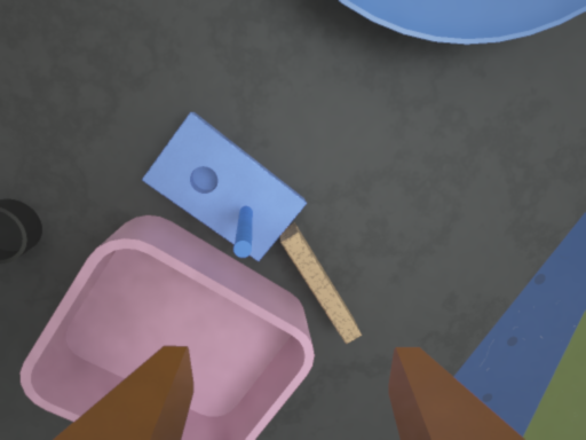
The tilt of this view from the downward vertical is 18 degrees.
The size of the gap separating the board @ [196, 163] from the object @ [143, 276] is 1.1 cm.
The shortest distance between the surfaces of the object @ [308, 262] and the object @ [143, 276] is 1.3 cm.
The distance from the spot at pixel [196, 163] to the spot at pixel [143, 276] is 7.6 cm.
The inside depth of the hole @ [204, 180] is 1.0 cm.
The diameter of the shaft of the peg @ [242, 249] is 0.7 cm.
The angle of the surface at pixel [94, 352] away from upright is 90 degrees.
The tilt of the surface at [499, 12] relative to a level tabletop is 36 degrees.
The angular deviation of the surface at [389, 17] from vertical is 44 degrees.
